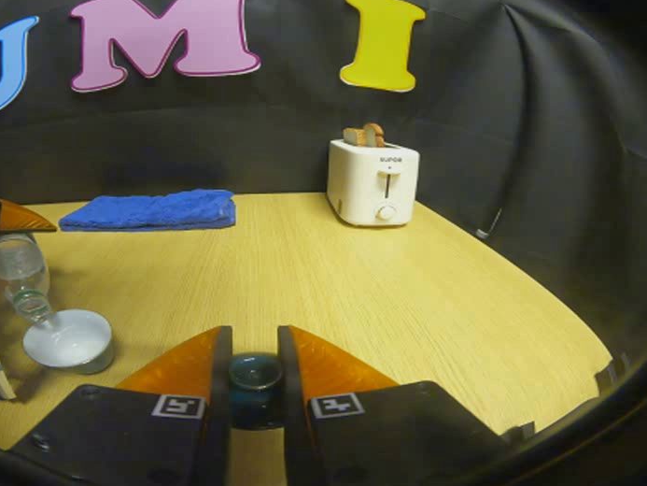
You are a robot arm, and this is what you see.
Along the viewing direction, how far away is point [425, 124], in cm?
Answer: Around 68.1 centimetres.
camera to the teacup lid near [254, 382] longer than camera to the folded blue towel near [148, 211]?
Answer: No.
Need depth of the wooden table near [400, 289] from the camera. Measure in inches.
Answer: Around 15.1 inches.
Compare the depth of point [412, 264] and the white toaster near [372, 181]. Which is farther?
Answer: The white toaster near [372, 181].
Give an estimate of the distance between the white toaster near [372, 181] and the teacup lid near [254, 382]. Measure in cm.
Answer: Around 47.9 centimetres.
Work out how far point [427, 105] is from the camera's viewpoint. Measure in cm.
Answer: Around 64.6 centimetres.
